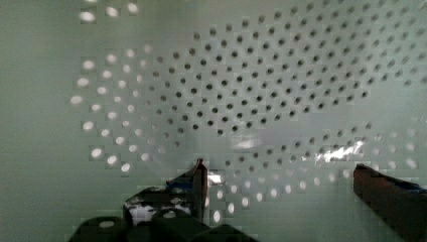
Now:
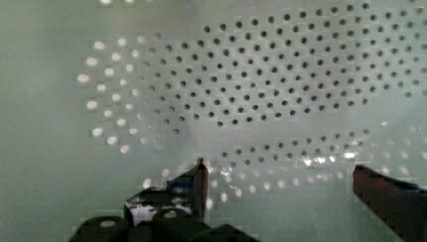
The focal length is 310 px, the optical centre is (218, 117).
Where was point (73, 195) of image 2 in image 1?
out of view
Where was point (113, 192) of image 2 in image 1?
out of view
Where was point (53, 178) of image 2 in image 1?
out of view
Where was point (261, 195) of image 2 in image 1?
out of view
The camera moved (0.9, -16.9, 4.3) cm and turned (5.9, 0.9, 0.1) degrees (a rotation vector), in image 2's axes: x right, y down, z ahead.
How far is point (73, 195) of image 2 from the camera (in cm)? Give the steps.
Match in image 1: out of view, so can't triangulate
Depth by eye ≈ 17.7 cm
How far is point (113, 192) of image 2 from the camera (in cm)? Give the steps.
Match in image 1: out of view, so can't triangulate
Depth by eye ≈ 17.8 cm
